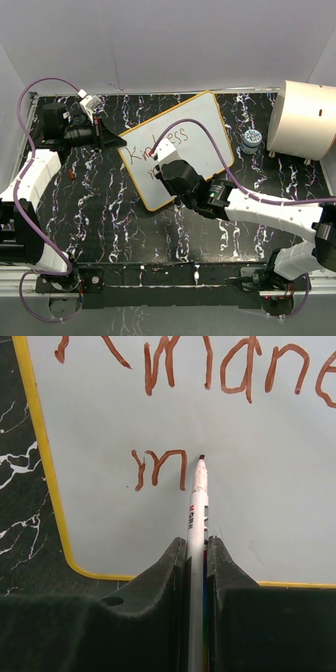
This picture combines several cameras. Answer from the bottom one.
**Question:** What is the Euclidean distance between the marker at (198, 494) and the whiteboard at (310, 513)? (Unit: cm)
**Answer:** Approximately 10.7cm.

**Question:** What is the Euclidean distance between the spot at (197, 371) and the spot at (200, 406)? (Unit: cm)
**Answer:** Approximately 1.9cm.

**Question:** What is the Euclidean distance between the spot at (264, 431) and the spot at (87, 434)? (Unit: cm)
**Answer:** Approximately 10.4cm.

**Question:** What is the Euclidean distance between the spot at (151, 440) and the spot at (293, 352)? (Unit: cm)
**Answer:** Approximately 9.1cm.

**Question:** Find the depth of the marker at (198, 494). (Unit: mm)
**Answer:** Estimated at 163mm.

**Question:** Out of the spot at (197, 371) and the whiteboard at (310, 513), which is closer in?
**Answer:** The spot at (197, 371) sits closer.

